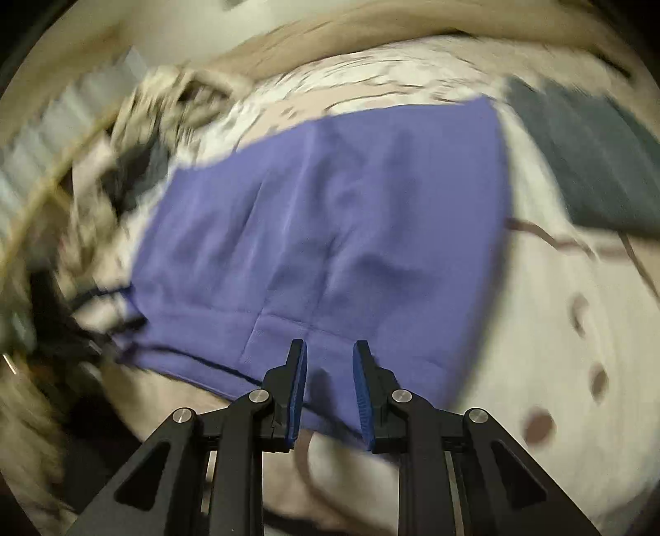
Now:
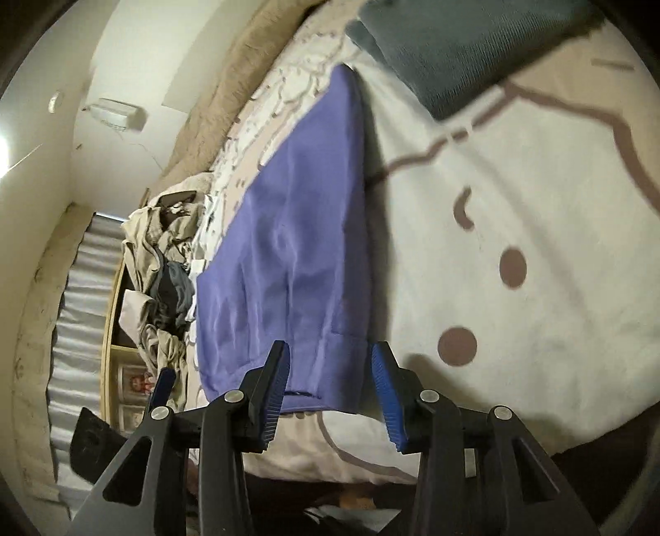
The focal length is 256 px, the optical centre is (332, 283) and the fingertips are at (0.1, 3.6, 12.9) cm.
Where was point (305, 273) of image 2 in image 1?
[387, 259]
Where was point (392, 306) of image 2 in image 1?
[489, 358]
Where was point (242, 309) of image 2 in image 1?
[232, 238]
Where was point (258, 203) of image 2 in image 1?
[324, 141]
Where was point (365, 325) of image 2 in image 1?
[464, 367]
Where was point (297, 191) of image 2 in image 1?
[395, 166]
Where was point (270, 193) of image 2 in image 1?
[343, 143]
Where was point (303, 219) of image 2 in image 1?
[401, 196]
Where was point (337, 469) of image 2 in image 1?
[282, 498]
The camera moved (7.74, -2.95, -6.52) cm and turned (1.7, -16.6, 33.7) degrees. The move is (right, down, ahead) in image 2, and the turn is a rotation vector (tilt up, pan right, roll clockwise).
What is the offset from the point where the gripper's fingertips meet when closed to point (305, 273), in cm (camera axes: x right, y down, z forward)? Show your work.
In image 1: (387, 259)
Lens distortion: small
With the camera's turn undone = (387, 259) rotated by (-1.7, 16.6, -33.7) degrees = (443, 213)
Disparity in x = 443 - 305 = 138 px
Pixels from centre = 443 - 332 = 111 px
Depth = (focal length * move right - pixels from centre * move ahead) / disparity = (256 * 7.74 - 111 * (-6.52)) / 138 = (1981.44 - (-723.72)) / 138 = 2705.16 / 138 = 19.6 cm
Right of the camera = (x - centre x) * depth / focal length = (305 - 332) * 19.6 / 256 = -2.1 cm
Down from the camera = (y - centre y) * depth / focal length = (273 - 283) * 19.6 / 256 = -0.8 cm
From the fingertips = (right, down, depth) - fingertips = (-2.1, -0.8, 19.6) - (0.1, 3.6, 12.9) = (-2.2, -4.4, 6.7) cm
If I closed now, would that point be between the fingertips? no
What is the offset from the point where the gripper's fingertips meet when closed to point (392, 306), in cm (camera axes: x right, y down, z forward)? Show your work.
In image 1: (489, 358)
Lens distortion: too large to triangulate
Depth by eye ~ 14.2 cm
Right of the camera = (x - centre x) * depth / focal length = (392 - 332) * 14.2 / 256 = 3.3 cm
Down from the camera = (y - centre y) * depth / focal length = (306 - 283) * 14.2 / 256 = 1.3 cm
From the fingertips = (right, down, depth) - fingertips = (3.3, 1.3, 14.2) - (0.1, 3.6, 12.9) = (3.2, -2.3, 1.3) cm
If I closed now, would that point be between the fingertips? no
